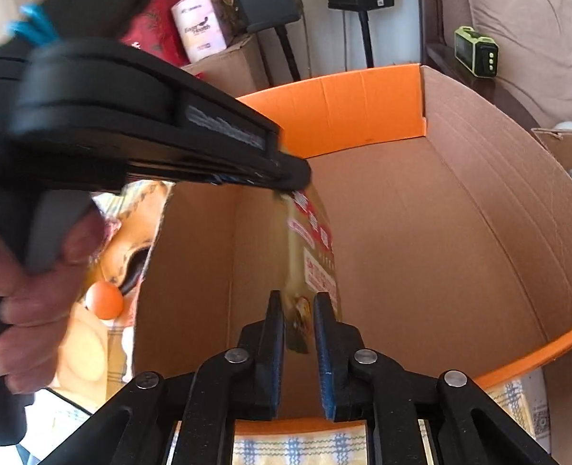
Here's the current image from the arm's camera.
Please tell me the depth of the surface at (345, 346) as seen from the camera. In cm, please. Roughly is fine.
Its depth is about 8 cm.

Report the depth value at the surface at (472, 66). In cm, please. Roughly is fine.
Estimated at 44 cm.

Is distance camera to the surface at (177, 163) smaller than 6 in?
yes

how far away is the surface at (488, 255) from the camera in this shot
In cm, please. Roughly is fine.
It's roughly 20 cm from the lens.

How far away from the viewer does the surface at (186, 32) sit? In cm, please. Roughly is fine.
It's 53 cm away.

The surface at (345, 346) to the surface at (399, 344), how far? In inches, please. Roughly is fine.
About 5 in, straight-line.

